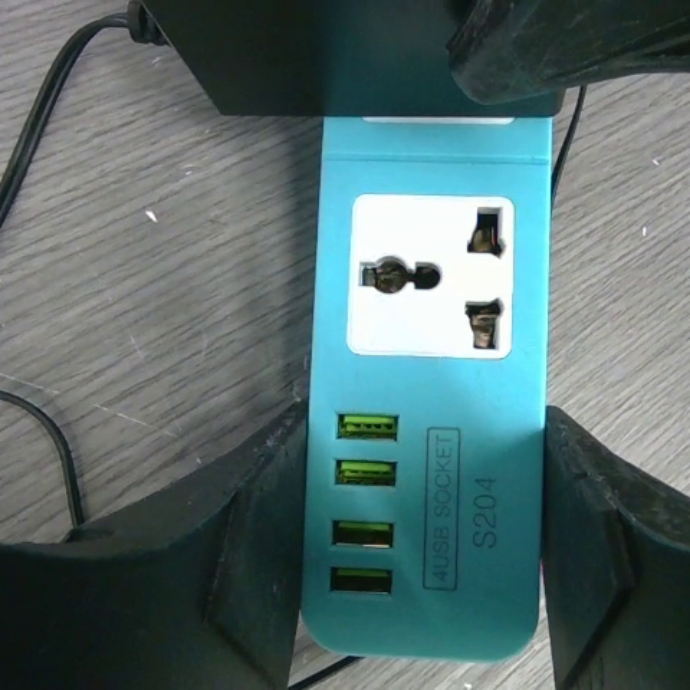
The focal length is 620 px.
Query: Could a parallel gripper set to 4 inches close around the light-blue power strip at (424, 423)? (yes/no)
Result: yes
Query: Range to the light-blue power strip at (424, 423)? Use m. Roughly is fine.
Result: Its depth is about 0.13 metres.
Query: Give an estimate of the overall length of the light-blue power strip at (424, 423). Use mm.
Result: It's about 108 millimetres long.
